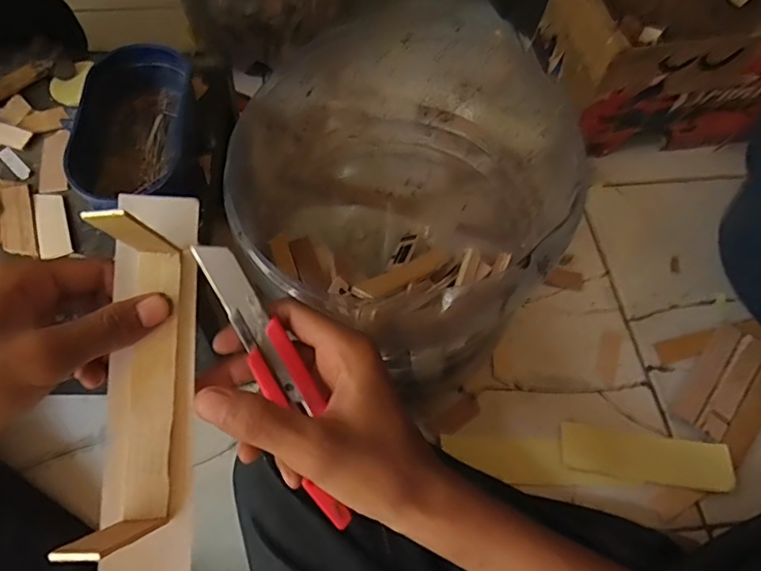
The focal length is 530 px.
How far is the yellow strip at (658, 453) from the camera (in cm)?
51.8
